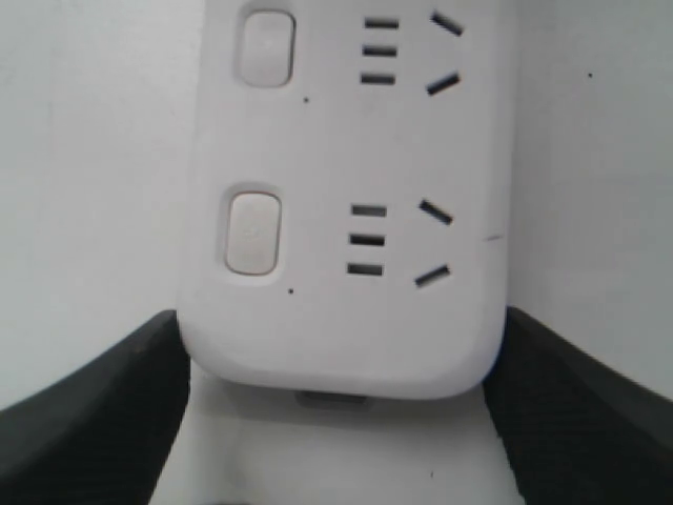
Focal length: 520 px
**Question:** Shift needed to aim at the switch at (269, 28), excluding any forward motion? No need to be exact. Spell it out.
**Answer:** left sixteen millimetres, up seventy-three millimetres

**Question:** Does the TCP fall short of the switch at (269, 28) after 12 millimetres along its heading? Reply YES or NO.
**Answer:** YES

